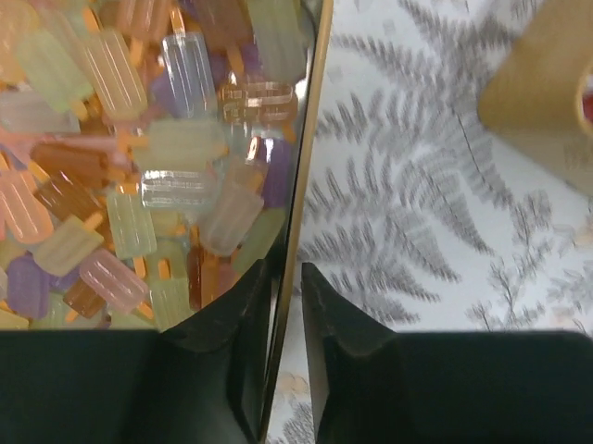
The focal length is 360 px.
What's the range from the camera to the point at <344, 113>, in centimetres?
14.1 centimetres

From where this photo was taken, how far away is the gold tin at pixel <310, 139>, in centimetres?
13.9 centimetres

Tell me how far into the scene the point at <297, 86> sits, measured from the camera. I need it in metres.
0.135 metres

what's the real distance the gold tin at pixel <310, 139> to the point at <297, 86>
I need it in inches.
0.8 inches

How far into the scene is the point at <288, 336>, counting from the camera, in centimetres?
16.8 centimetres

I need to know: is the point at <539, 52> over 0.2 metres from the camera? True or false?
False

